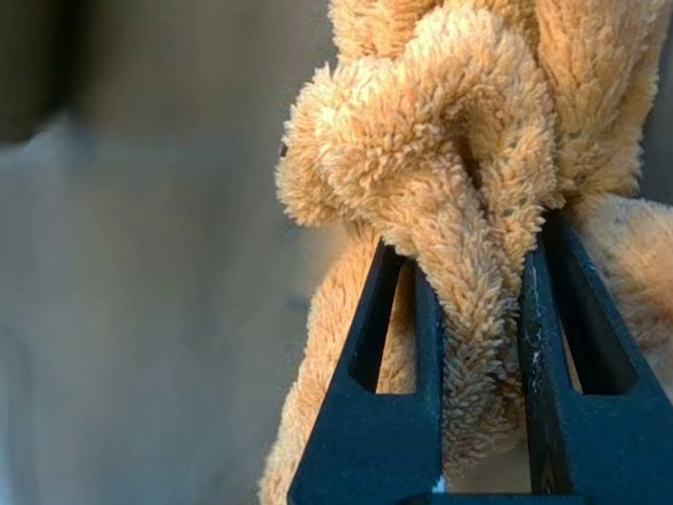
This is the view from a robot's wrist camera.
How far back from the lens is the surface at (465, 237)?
9.0 centimetres

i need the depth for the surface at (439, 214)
8.9 centimetres

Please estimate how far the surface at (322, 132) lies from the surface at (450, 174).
2.1 centimetres

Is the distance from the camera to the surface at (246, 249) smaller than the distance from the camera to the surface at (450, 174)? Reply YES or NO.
NO

